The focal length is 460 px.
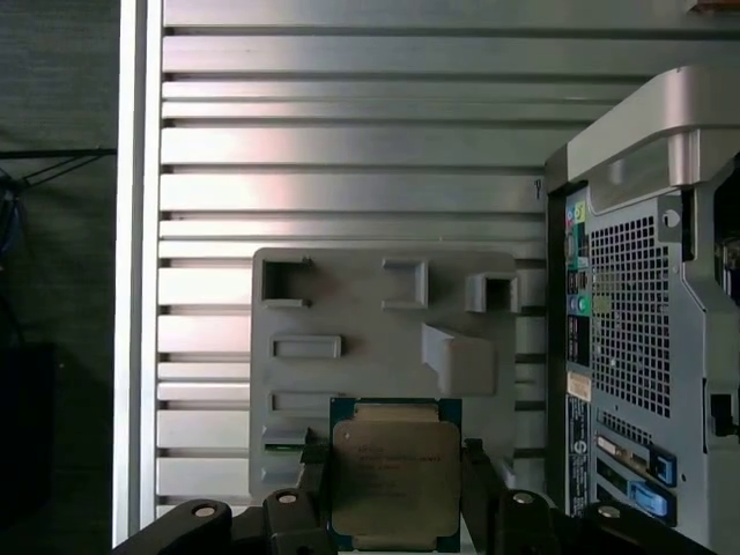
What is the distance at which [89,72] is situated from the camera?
1.267 m

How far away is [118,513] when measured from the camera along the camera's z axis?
38.1 centimetres

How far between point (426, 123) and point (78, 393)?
49.33 inches

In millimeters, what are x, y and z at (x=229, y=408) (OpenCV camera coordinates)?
(-116, 106, 383)

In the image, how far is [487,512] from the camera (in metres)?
0.115

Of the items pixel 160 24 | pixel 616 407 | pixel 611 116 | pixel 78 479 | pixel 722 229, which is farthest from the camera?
pixel 78 479

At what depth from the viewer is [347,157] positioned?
38.9 centimetres

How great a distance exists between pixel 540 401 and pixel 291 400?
20.7 cm

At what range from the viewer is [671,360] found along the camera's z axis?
24.0 centimetres

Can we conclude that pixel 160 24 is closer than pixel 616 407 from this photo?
No

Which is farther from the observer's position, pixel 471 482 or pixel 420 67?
pixel 420 67

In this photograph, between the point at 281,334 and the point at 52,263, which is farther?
the point at 52,263

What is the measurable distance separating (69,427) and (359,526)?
1369mm

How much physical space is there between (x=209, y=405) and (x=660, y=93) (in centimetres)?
37.6

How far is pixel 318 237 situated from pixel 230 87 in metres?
0.151

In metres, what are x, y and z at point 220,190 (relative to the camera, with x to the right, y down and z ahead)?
(-0.125, -0.078, 0.389)

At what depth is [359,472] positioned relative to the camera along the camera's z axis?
0.151m

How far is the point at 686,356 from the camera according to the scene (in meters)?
0.227

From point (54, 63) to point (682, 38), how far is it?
59.05 inches

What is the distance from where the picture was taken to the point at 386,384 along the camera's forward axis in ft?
1.237

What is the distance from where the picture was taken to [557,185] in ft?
1.157

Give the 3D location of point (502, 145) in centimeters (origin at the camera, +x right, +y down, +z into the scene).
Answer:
(11.5, -11.7, 39.0)

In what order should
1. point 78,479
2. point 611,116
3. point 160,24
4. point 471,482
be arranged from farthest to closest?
point 78,479 > point 160,24 > point 611,116 > point 471,482
